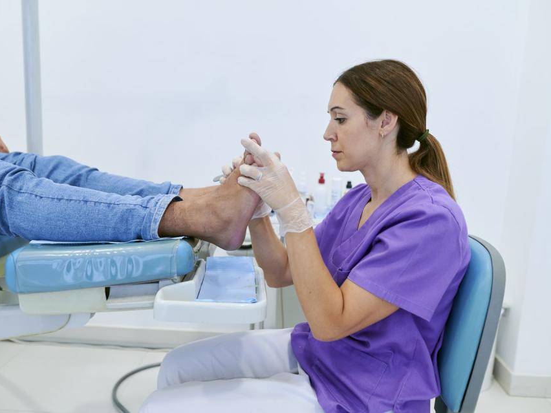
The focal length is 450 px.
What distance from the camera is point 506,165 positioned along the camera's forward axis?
1.91m

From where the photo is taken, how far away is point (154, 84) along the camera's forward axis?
192cm

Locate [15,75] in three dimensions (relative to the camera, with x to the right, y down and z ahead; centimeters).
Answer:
(-114, -57, 192)

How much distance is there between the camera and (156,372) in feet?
6.15

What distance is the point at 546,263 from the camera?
1709mm

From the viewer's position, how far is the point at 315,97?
1.92 metres

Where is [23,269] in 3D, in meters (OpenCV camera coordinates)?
(-0.44, 0.11, 0.77)

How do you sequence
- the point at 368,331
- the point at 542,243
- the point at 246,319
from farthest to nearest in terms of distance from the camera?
the point at 542,243
the point at 368,331
the point at 246,319

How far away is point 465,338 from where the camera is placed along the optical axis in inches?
32.0

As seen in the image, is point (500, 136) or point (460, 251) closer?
point (460, 251)

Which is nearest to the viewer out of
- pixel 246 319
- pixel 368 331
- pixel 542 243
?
pixel 246 319

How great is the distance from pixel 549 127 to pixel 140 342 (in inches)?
75.3

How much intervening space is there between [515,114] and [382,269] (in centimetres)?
143

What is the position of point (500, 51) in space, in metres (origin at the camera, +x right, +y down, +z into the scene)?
(0.92, -0.63, 1.84)

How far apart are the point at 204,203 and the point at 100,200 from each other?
0.21 m

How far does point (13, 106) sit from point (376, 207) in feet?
5.65

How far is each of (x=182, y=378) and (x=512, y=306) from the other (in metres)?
1.44

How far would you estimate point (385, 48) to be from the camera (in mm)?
1871

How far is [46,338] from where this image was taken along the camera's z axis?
2064mm

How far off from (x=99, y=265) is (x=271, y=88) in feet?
4.35

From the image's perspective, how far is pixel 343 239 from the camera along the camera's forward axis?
3.50 feet

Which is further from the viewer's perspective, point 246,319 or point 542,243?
point 542,243

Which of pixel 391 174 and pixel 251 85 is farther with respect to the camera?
pixel 251 85
